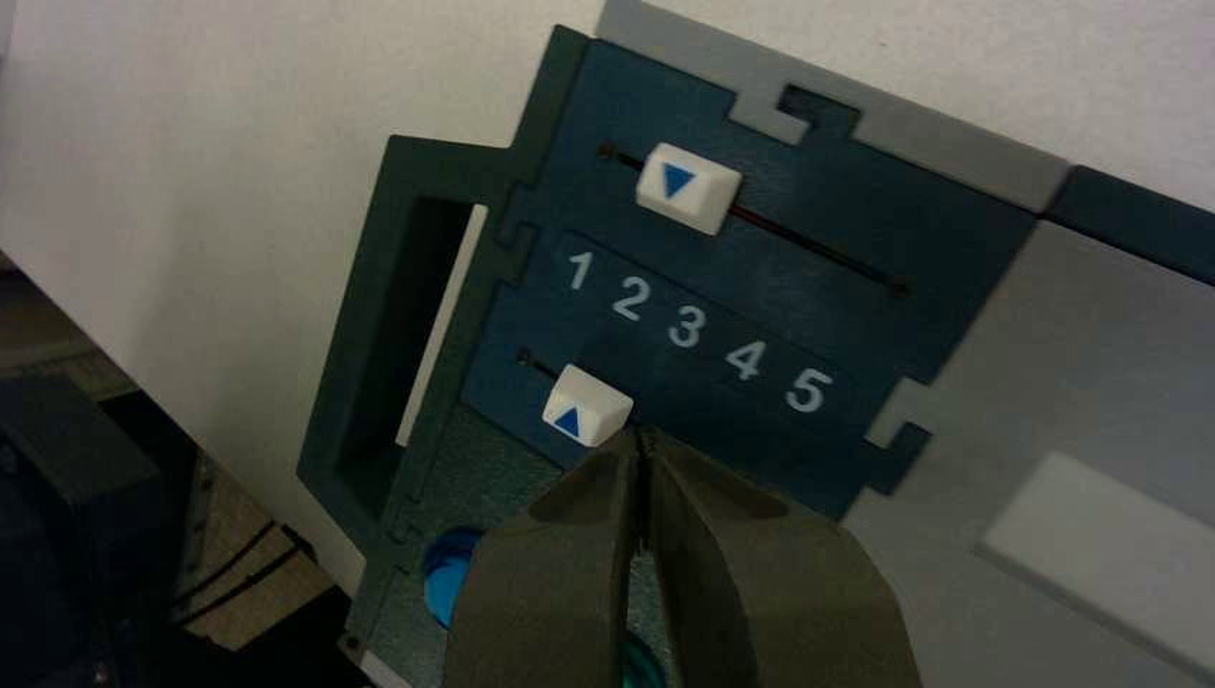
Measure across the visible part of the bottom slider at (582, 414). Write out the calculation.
True size ≈ 1.5 cm
Opposite edges: (570, 437), (602, 381)
Size in the image = sqrt((602 - 570)^2 + (437 - 381)^2) = 64 px
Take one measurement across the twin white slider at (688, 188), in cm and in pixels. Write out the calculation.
True size ≈ 2.0 cm
Opposite edges: (643, 170), (730, 206)
Size in the image = sqrt((730 - 643)^2 + (206 - 170)^2) = 94 px
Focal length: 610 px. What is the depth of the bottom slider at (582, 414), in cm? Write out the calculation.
Depth = focal length * true size / size in the image = 610 * 1.5 / 64 = 14.3 cm
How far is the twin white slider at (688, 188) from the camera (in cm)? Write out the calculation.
Depth = focal length * true size / size in the image = 610 * 2.0 / 94 = 13.0 cm
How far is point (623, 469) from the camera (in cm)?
11.1
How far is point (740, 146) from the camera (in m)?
0.131
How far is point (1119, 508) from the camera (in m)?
0.116
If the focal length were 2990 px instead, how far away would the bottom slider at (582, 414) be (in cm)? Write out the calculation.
Depth = focal length * true size / size in the image = 2990 * 1.5 / 64 = 70.1 cm
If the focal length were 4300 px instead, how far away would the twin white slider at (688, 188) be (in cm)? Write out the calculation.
Depth = focal length * true size / size in the image = 4300 * 2.0 / 94 = 91.5 cm
